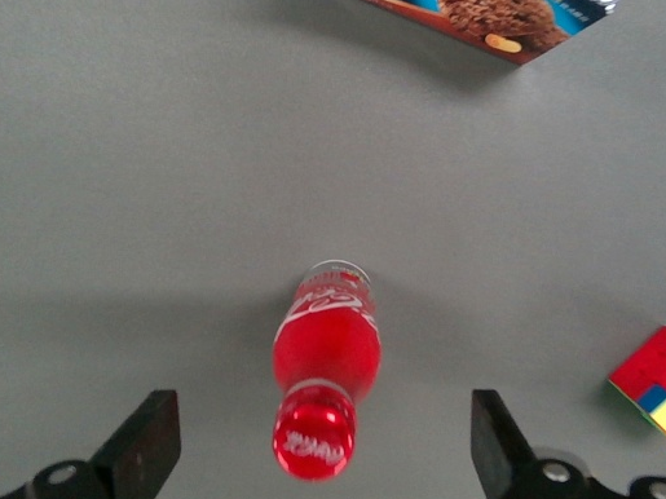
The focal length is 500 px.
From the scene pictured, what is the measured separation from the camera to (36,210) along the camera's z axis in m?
0.346

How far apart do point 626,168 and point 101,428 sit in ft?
1.358

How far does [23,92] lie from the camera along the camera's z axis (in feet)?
1.094

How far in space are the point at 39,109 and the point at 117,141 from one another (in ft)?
0.183

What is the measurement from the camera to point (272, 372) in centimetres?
36.0

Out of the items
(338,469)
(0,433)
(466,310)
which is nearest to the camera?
(338,469)

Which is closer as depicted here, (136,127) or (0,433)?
(136,127)

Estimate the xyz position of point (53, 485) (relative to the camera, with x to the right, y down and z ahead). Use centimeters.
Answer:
(-5.4, 4.5, 9.9)

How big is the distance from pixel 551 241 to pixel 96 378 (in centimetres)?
33.6

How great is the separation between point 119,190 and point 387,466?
10.75 inches

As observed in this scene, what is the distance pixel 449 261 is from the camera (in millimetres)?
343

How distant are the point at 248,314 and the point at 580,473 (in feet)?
0.916

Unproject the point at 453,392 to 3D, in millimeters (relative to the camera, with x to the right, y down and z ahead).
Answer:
(86, 102, 358)

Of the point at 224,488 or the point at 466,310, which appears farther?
the point at 224,488

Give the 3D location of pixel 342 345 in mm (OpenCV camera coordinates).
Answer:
(4, 41, 214)

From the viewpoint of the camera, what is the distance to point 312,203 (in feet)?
1.113

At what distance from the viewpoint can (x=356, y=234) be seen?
0.342 m

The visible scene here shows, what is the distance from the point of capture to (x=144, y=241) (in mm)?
347

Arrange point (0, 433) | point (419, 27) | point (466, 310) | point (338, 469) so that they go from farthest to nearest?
point (0, 433) > point (466, 310) > point (419, 27) > point (338, 469)

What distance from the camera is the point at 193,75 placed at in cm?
32.8

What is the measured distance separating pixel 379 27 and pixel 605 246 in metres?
0.215

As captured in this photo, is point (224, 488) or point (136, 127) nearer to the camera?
point (136, 127)

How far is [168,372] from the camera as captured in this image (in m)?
0.363
